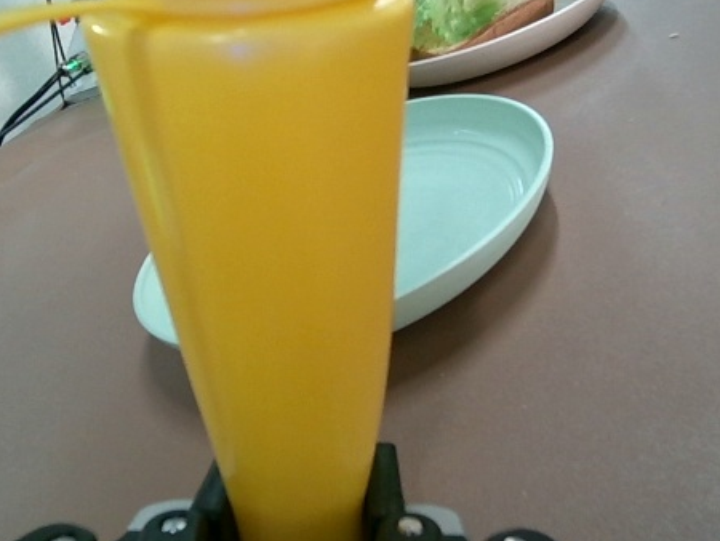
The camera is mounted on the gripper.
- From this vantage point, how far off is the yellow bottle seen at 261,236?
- 7.7 cm
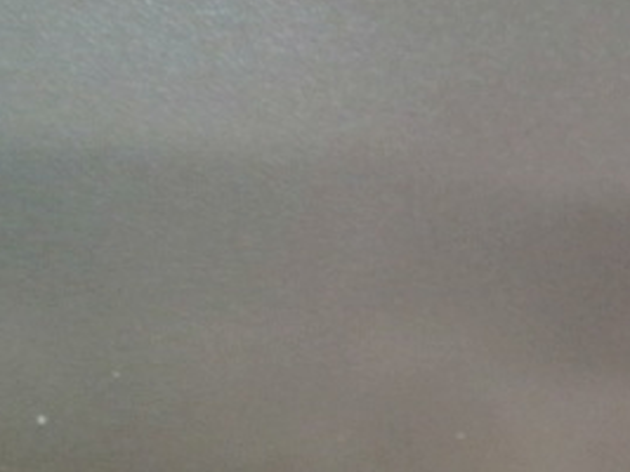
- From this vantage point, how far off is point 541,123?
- 14.7 cm
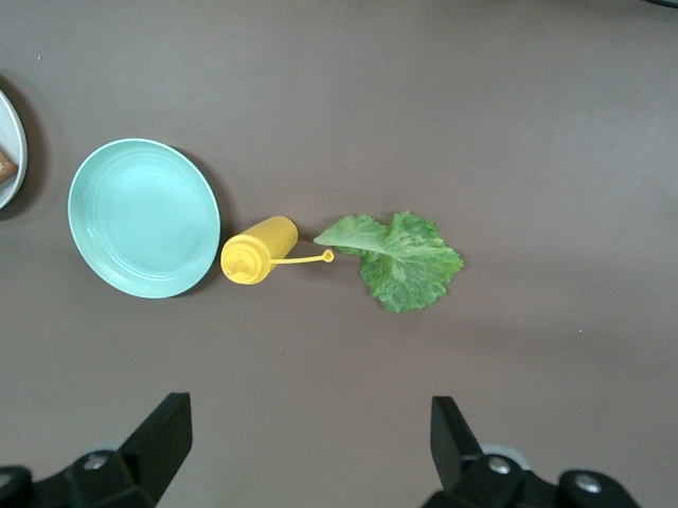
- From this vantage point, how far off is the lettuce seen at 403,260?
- 48.3 cm
